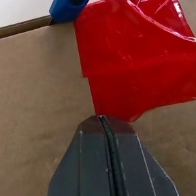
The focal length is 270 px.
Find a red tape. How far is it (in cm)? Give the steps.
Pixel: (141, 50)
Edges: (82, 73), (194, 35)
Apparent size = sqrt((194 - 82)^2 + (73 - 35)^2) = 118 px
Physical size ≈ 4.9 cm
Distance from the camera = focal length * physical size / apparent size = 270 * 4.9 / 118 = 11.2 cm
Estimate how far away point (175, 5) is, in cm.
11.6
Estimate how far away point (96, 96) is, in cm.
10.6
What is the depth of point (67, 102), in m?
0.105
